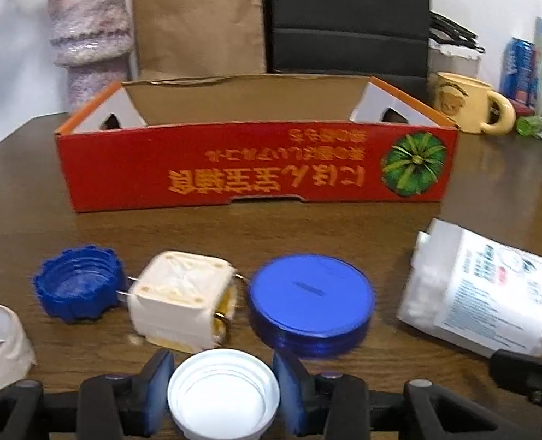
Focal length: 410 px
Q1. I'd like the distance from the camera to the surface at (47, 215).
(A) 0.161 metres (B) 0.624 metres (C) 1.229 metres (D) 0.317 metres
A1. (D)

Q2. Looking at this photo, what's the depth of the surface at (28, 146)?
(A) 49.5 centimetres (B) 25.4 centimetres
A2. (A)

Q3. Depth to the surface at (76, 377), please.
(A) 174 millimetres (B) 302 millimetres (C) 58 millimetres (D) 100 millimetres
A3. (A)

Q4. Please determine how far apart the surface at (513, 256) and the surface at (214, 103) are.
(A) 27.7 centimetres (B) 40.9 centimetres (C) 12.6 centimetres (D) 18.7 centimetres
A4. (B)

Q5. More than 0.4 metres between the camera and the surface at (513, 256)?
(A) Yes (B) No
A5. (B)

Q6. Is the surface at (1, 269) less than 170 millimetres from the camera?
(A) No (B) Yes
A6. (A)

